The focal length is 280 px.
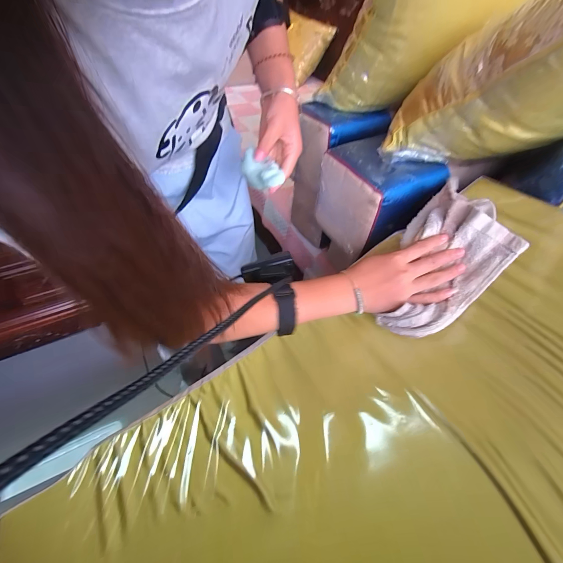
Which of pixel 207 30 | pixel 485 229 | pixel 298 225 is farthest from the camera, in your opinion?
pixel 298 225

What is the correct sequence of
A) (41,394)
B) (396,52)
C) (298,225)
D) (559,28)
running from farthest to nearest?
(41,394) > (298,225) > (396,52) > (559,28)

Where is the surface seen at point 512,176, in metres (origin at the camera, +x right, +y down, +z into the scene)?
(0.366, -0.167, 0.447)

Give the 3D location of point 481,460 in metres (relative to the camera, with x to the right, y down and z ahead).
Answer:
(0.193, 0.172, 0.272)

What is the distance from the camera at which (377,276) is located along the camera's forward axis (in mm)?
360

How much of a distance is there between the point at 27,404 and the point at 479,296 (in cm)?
142.6

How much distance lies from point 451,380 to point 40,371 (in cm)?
138.8

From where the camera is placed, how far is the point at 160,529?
366 millimetres

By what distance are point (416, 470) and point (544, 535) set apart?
10.1 centimetres

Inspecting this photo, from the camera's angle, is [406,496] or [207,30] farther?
[406,496]

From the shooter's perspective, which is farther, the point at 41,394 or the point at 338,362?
the point at 41,394

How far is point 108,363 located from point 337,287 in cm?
132.0

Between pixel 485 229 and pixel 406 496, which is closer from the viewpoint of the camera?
pixel 406 496

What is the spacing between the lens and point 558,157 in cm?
34.2

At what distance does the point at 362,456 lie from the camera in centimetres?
33.7

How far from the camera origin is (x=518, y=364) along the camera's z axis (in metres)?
0.293

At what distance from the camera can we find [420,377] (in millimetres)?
332

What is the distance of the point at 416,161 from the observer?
0.470m

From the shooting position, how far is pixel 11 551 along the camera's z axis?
377 mm

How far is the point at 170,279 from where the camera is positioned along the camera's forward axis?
23.8cm

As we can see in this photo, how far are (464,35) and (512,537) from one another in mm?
612

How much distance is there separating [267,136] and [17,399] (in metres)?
1.273

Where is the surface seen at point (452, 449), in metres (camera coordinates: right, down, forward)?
(0.174, 0.171, 0.288)
